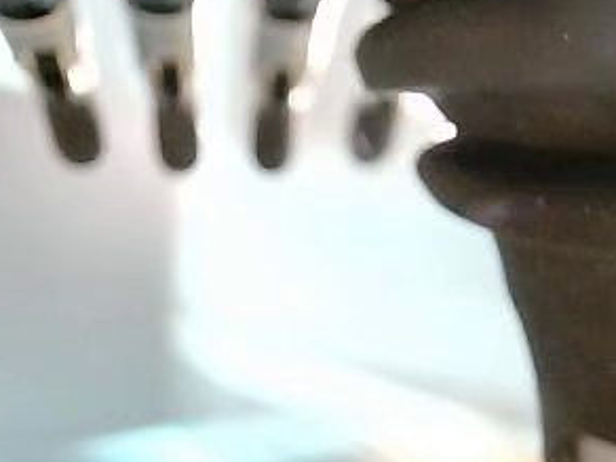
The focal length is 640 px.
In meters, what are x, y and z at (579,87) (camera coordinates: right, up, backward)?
(0.025, 0.013, -0.066)

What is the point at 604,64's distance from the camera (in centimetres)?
6.4

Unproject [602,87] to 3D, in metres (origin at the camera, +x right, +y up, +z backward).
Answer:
(0.026, 0.013, -0.065)

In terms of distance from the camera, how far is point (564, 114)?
7.0 centimetres

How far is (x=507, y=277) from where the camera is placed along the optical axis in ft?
0.29

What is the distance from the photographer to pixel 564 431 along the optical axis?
88 millimetres

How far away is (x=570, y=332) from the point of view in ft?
0.26

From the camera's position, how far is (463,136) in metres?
0.09

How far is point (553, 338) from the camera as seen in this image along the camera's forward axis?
3.28 inches

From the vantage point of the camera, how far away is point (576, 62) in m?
0.07

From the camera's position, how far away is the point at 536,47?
67 mm
